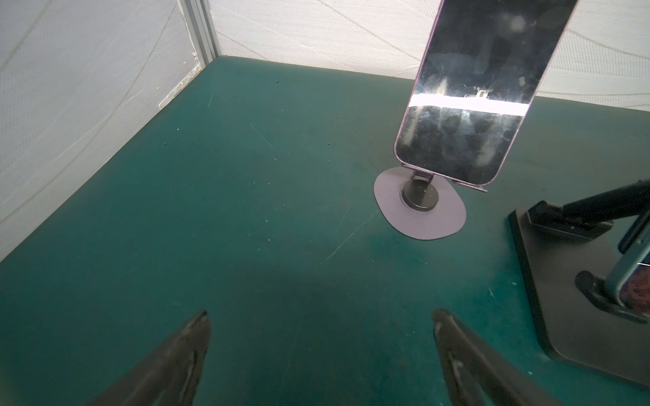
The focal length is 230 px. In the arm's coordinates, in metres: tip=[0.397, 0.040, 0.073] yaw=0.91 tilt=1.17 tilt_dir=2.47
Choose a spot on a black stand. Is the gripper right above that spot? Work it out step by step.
Black stand: at (555, 280)
Where the gripper would land: (316, 353)
Gap right in the picture ≈ 0.178 m
Gap up in the picture ≈ 0.040 m
Picture right, in the arm's axes = (cos(yaw), sin(yaw)) = (cos(0.91), sin(0.91)) = (0.614, 0.790)
Picture up, in the arm's axes = (-sin(yaw), cos(yaw)) = (-0.790, 0.614)
Move = gap right × picture right + gap up × picture up = 0.178 × (0.614, 0.790) + 0.040 × (-0.790, 0.614) = (0.078, 0.165) m
New position = tip + move = (0.397, 0.040) + (0.078, 0.165) = (0.475, 0.205) m
Length of the move = √(0.078² + 0.165²) = 0.183 m
Lined up (within 0.02 m)? 0.183 ≥ 0.02, so no
